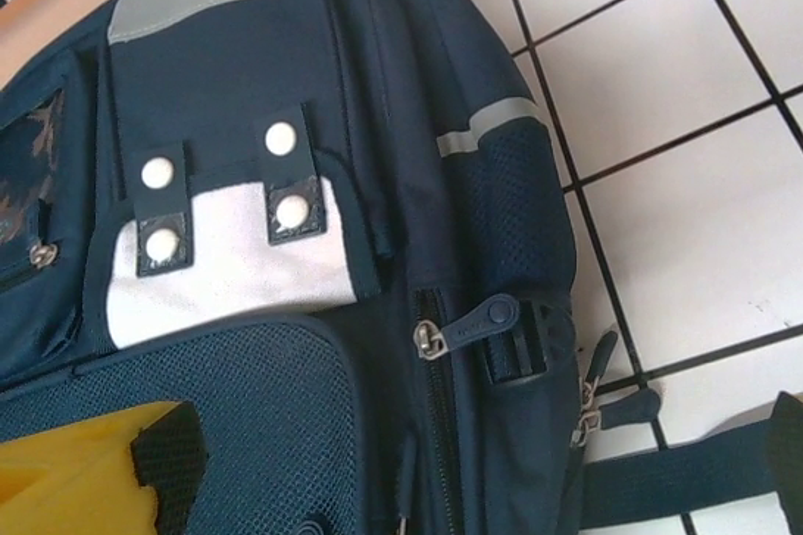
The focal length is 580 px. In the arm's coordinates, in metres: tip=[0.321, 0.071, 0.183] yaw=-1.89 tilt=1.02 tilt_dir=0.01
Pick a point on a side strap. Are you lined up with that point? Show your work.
Side strap: at (691, 482)
Going straight down, the gripper lands at: (689, 476)
Offset right in the image ≈ 0.001 m
Offset up in the image ≈ -0.002 m
Image right, in the arm's axes = (cos(yaw), sin(yaw)) = (cos(-1.89), sin(-1.89)) = (-0.314, -0.949)
Image up, in the arm's axes = (-sin(yaw), cos(yaw)) = (0.949, -0.314)
Move = offset right × image right + offset up × image up = 0.001 × (-0.314, -0.949) + (-0.002) × (0.949, -0.314) = (-0.002, 0.000) m
New position = tip + move = (0.321, 0.071) + (-0.002, 0.000) = (0.319, 0.071) m
Distance to move = √((-0.002)² + 0.000²) = 0.002 m
Lined up (within 0.02 m)? 0.002 < 0.02, so yes
